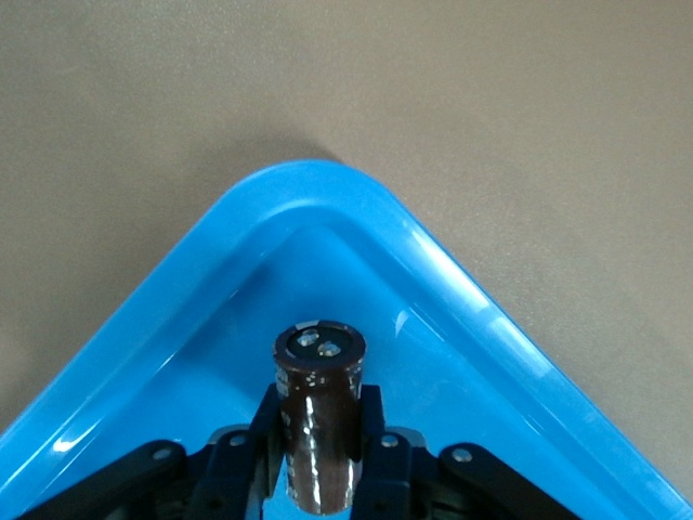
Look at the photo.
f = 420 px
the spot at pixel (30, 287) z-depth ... 16cm
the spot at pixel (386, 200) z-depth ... 13cm
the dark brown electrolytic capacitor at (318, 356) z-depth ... 13cm
